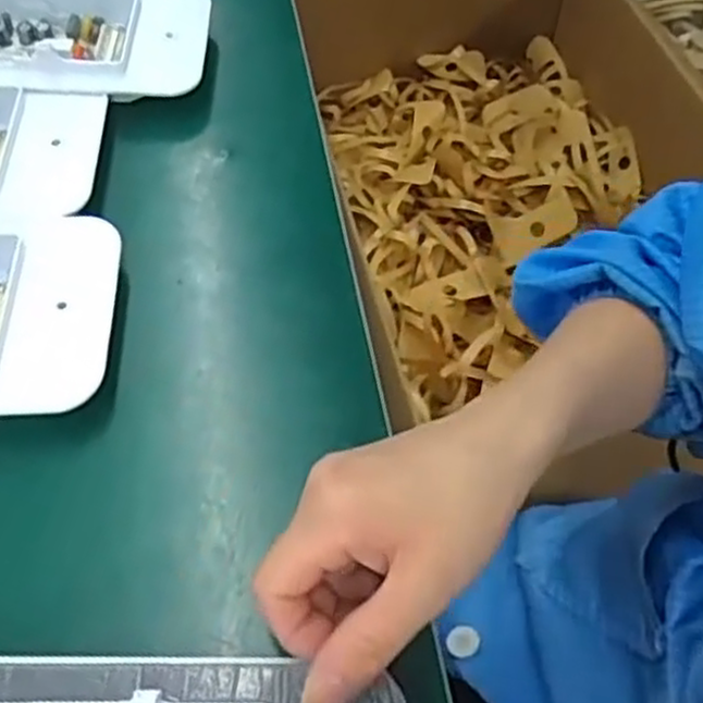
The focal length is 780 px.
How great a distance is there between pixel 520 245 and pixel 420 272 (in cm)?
12.2

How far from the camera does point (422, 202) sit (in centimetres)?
93.9

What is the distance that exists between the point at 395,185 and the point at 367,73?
0.848 ft

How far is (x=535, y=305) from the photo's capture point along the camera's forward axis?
41.3 centimetres

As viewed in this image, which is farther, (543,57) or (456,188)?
(543,57)

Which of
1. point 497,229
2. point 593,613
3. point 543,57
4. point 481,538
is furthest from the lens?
point 543,57

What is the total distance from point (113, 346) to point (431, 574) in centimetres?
18.4

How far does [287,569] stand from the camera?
29.0cm

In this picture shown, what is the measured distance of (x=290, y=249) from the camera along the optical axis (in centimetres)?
41.5

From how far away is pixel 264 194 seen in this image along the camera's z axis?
43.4cm

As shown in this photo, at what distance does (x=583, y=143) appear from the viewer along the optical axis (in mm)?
961

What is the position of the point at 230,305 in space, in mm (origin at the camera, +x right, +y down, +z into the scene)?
(-61, -26, 401)

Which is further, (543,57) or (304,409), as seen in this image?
(543,57)

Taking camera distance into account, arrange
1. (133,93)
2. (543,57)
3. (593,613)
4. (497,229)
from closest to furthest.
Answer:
(133,93) < (593,613) < (497,229) < (543,57)

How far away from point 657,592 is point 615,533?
6.9 centimetres

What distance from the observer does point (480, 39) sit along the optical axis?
106.7 centimetres

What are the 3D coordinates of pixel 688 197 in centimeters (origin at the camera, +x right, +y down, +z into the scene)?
(17.3, -7.9, 39.3)

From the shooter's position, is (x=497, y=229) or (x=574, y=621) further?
(x=497, y=229)

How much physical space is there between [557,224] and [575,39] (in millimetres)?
397

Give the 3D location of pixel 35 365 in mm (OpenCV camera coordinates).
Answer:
(-140, 3, 361)

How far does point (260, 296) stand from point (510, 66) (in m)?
0.769

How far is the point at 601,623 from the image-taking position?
1.605 feet

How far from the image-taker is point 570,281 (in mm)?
386
